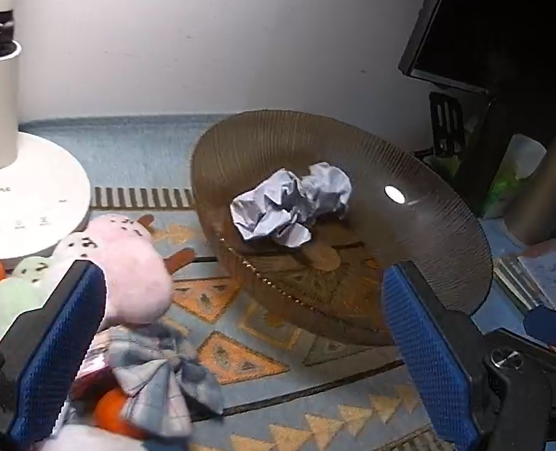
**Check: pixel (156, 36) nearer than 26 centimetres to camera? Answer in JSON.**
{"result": false}

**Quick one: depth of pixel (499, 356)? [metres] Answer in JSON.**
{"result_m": 0.082}

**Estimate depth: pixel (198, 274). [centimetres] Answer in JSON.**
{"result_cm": 34.3}

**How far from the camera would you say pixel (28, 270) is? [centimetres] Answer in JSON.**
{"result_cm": 25.0}

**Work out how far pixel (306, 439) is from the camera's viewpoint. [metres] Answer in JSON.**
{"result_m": 0.267}

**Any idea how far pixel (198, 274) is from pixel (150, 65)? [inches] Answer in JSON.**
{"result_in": 8.1}

